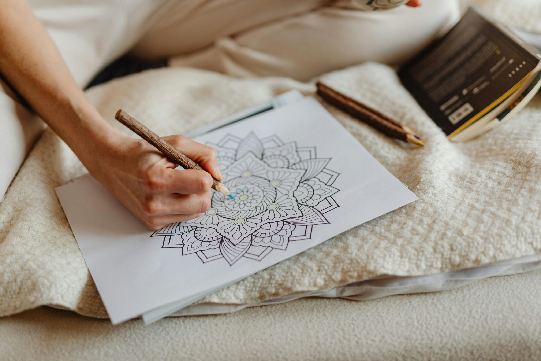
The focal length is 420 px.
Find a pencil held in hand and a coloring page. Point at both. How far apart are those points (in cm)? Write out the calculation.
Pencil held in hand: pixel (165, 148), depth ≈ 35.9 cm
Coloring page: pixel (237, 230), depth ≈ 38.0 cm
Offset across the image ≈ 9.4 cm
Depth offset = 38.0 − 35.9 = 2.1 cm
Total distance = √(offset across the image² + depth offset²) = √(9.4² + 2.1²) = 9.6 cm
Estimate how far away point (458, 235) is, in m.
0.35
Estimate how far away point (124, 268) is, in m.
0.36
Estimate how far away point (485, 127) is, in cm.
45.8
